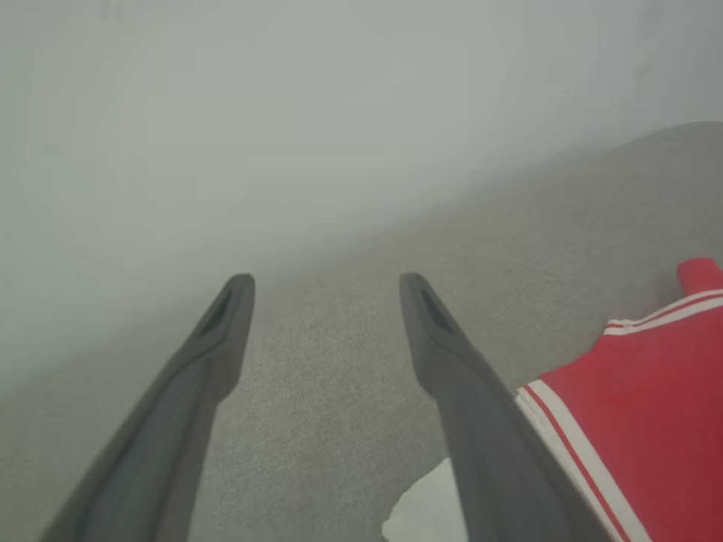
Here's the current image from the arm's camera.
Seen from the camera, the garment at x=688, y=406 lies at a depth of 207 mm.
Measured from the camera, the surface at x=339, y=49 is 389 mm away.
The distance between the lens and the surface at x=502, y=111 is 533 mm.
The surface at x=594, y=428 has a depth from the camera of 226 mm.
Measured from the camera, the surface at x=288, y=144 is 426 mm away.
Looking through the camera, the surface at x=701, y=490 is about 190 mm away.
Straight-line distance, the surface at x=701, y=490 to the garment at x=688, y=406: 42 mm.
